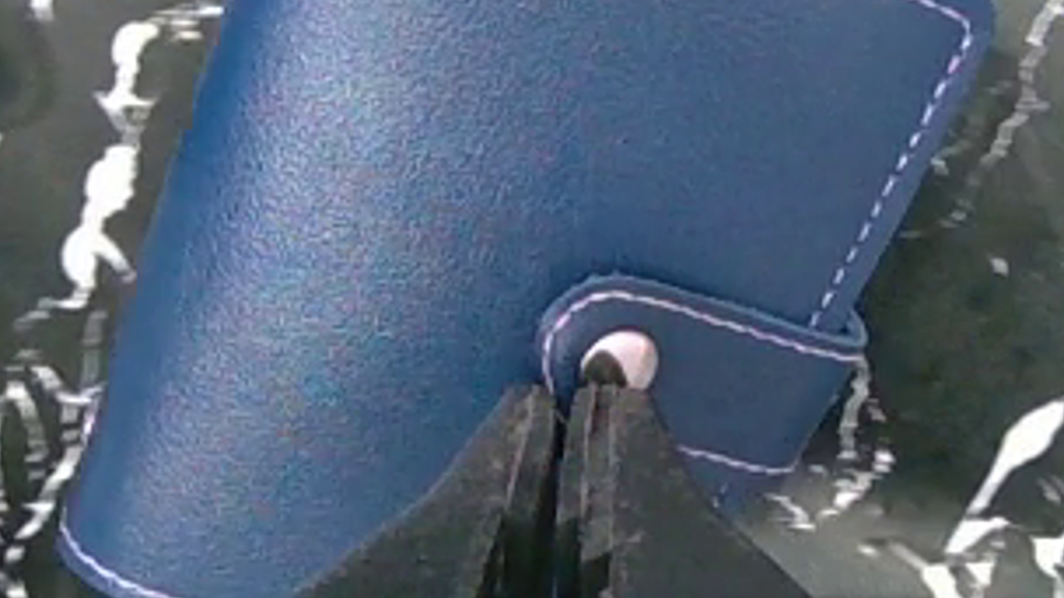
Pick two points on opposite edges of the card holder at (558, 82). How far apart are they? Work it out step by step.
Physical size ≈ 7.6 cm
Opposite edges: (191, 128), (835, 391)
Apparent size = √((835 − 191)² + (391 − 128)²) = 696 px
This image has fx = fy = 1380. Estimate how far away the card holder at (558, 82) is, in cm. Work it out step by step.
Distance = focal length × physical size ÷ apparent size = 1380 × 7.6 ÷ 696 = 15.1 cm
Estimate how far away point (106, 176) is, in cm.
25.5
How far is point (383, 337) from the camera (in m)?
0.15
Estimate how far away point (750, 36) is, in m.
0.14
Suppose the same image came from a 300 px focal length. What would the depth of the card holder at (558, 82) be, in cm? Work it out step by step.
Distance = focal length × physical size ÷ apparent size = 300 × 7.6 ÷ 696 = 3.3 cm
